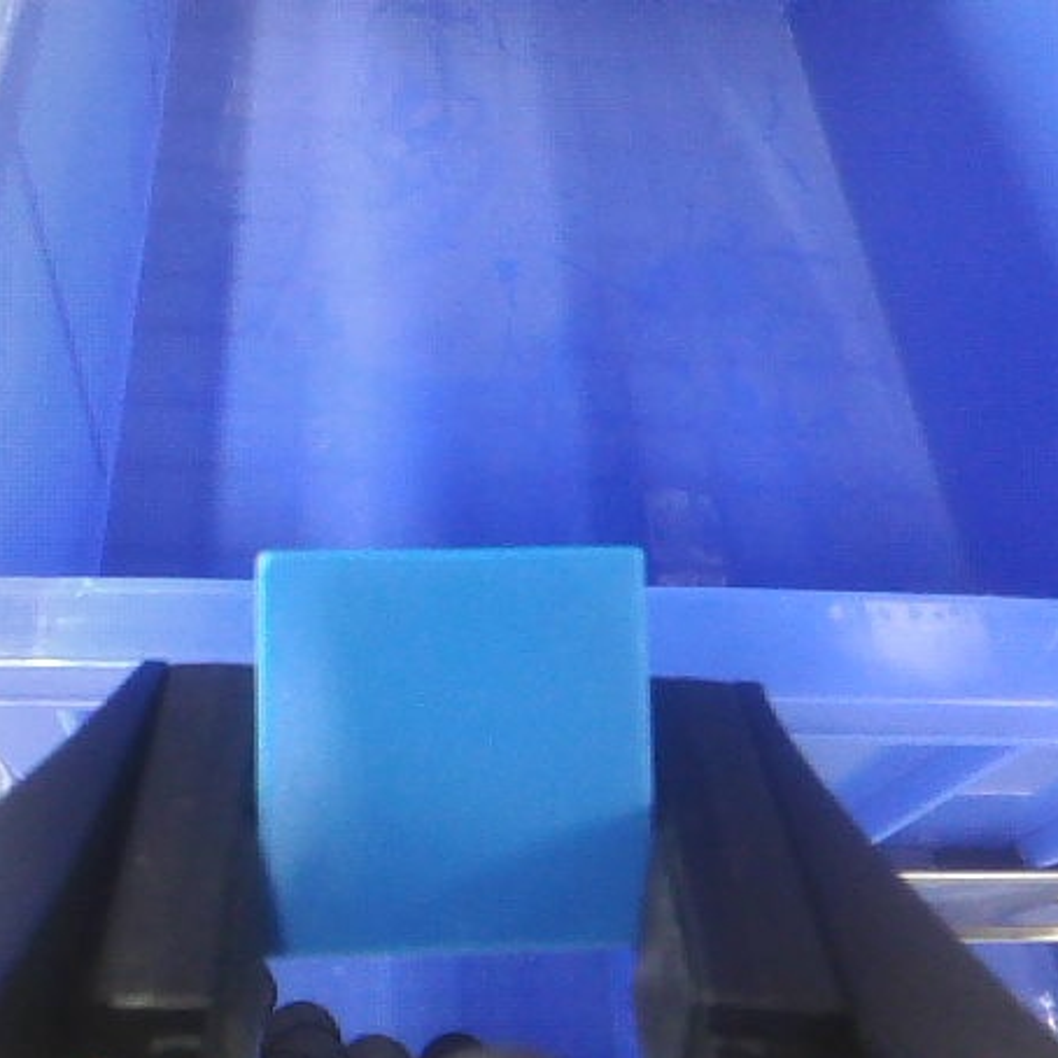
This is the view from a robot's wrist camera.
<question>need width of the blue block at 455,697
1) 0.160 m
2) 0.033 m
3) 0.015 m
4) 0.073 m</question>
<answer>2</answer>
